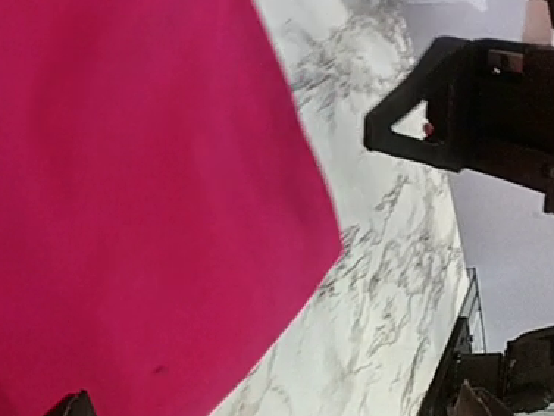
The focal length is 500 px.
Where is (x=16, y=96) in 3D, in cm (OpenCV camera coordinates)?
(-8.9, -3.7, 15.1)

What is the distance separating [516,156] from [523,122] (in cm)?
1.7

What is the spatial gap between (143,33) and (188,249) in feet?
0.314

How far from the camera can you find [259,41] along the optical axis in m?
0.282

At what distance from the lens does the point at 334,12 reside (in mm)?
406

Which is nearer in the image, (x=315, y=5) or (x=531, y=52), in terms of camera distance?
(x=531, y=52)

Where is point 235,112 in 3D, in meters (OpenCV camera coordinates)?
(-0.021, -0.049, 0.250)

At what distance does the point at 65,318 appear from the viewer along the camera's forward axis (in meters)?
0.155

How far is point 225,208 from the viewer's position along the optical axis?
9.17 inches

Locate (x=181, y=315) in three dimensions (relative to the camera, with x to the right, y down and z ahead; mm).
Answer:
(-39, 45, 200)

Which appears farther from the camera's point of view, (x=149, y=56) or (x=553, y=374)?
(x=553, y=374)

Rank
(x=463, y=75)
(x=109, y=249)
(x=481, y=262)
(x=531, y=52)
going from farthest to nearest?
(x=481, y=262) → (x=463, y=75) → (x=531, y=52) → (x=109, y=249)

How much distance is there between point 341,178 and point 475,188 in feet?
1.303

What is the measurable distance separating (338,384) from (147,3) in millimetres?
269

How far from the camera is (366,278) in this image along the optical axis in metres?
0.386

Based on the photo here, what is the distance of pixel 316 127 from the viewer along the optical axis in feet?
1.141

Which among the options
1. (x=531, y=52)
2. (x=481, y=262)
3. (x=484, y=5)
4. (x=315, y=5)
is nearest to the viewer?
(x=531, y=52)

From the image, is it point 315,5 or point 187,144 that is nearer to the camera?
point 187,144

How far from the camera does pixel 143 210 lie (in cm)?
19.2

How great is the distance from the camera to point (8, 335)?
136 mm

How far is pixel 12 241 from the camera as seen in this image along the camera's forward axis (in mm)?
143

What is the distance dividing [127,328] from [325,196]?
6.97 inches

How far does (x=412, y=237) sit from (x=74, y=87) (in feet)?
1.275
